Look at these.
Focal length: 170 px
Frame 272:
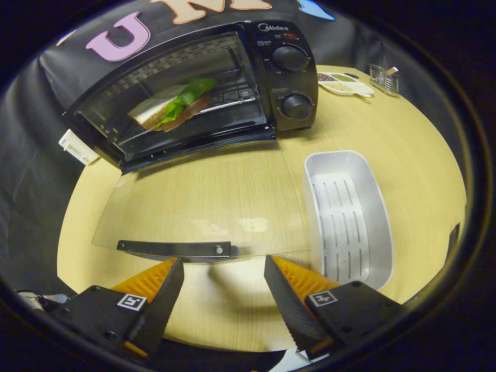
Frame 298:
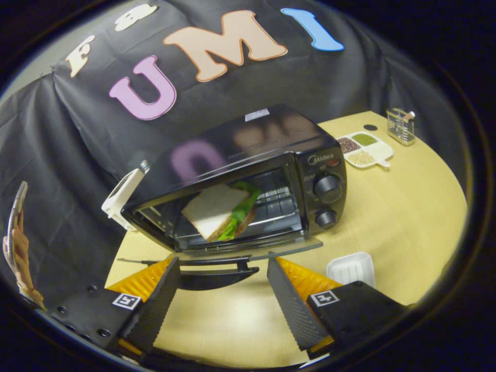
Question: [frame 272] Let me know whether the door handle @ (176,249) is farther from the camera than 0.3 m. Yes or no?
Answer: no

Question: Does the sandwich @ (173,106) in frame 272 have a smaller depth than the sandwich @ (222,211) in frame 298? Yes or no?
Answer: yes

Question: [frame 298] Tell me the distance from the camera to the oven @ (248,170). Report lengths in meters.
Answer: approximately 0.177 m

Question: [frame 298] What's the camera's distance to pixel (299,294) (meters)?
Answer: approximately 0.074 m

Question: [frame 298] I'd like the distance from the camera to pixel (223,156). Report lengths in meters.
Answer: approximately 0.211 m

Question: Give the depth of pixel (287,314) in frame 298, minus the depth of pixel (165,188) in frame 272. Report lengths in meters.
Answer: -0.153 m

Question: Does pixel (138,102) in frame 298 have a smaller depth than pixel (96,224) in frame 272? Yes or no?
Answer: no

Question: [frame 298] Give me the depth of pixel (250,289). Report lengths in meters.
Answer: approximately 0.230 m

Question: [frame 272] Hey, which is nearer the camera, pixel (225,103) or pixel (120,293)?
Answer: pixel (120,293)

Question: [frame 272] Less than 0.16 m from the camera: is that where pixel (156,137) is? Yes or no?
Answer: no

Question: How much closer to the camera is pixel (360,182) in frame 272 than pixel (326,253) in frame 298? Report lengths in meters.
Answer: 0.088 m

